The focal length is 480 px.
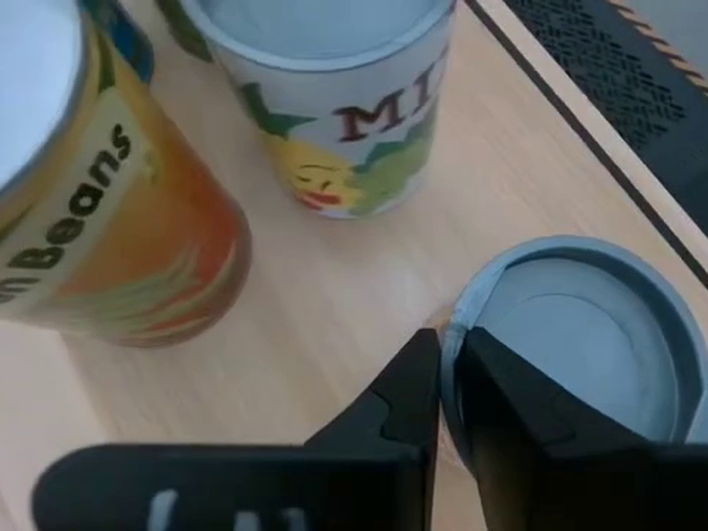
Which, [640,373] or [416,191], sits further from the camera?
[416,191]

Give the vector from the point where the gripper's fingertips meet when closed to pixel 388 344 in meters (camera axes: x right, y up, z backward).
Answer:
(-0.009, -0.009, -0.070)

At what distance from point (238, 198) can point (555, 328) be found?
0.427ft

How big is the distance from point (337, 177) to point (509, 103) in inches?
3.89

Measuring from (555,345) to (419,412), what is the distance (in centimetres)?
6.3

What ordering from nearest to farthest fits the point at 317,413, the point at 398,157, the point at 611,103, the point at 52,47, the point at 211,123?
the point at 52,47 < the point at 398,157 < the point at 317,413 < the point at 211,123 < the point at 611,103

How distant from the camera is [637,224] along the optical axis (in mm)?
183

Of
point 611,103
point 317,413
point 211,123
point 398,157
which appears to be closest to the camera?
point 398,157

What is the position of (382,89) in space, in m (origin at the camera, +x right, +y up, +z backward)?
(0.007, 0.040, -0.109)

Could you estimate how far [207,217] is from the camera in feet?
0.468

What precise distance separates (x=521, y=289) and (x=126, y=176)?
0.092 metres

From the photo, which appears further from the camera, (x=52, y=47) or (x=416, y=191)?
(x=416, y=191)

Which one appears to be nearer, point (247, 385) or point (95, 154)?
point (95, 154)

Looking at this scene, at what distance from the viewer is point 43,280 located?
0.098m

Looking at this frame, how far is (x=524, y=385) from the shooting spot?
0.243 feet

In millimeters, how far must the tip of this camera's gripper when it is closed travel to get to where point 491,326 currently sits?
17

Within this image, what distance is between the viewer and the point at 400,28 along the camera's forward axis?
104 mm

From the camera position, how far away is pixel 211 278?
15.7 centimetres

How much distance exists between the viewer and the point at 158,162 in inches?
4.35

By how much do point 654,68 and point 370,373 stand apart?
56.1 centimetres

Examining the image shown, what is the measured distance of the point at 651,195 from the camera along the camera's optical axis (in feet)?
0.616

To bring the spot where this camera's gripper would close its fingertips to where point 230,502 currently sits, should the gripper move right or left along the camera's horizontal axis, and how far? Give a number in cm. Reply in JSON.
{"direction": "left", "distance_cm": 3.1}

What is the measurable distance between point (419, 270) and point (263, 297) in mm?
59

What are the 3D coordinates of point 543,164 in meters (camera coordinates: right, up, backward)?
(0.078, 0.042, -0.193)

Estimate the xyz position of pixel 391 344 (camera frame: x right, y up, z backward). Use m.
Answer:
(0.014, -0.029, -0.177)

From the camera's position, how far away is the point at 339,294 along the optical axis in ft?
0.600

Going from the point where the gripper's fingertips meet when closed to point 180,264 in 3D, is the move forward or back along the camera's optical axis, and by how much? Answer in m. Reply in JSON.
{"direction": "forward", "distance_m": 0.028}
